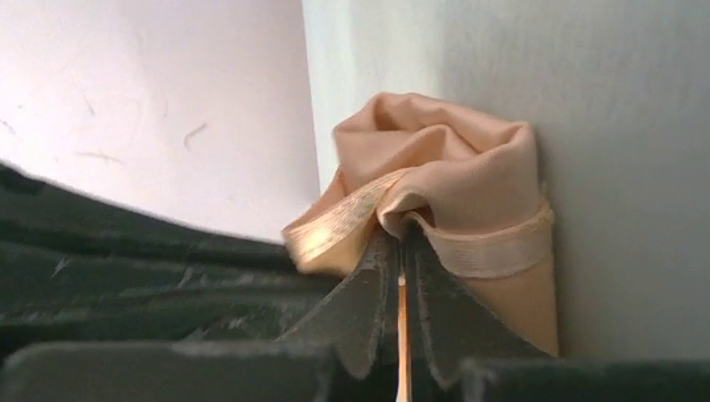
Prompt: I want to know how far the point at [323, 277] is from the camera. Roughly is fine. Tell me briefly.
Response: The depth of the point at [323, 277] is 14 cm.

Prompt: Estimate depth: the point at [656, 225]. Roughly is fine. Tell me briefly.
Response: The depth of the point at [656, 225] is 8 cm.

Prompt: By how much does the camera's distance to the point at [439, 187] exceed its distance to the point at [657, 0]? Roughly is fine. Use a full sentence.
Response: Depth-wise, the point at [439, 187] exceeds the point at [657, 0] by 4 cm.

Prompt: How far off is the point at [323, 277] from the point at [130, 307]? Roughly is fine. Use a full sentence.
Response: The point at [130, 307] and the point at [323, 277] are 4 cm apart.

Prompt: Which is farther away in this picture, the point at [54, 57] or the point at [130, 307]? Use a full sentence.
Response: Given the point at [54, 57] and the point at [130, 307], the farther one from the lens is the point at [54, 57].

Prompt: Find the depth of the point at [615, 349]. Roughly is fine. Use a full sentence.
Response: The point at [615, 349] lies at roughly 9 cm from the camera.

